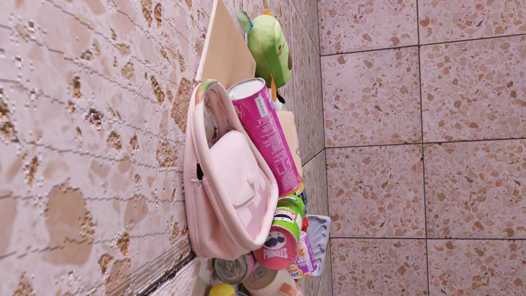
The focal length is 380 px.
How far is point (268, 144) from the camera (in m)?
0.618
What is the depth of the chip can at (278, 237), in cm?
68.2
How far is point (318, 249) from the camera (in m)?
1.050
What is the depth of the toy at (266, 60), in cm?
83.4
